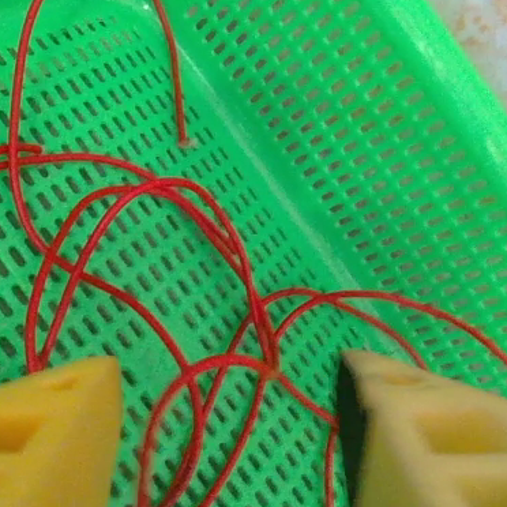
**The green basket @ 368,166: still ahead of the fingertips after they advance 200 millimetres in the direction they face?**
no

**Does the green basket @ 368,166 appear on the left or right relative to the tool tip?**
right

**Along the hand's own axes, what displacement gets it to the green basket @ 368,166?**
63 millimetres to the right, then 25 millimetres down, then 149 millimetres forward

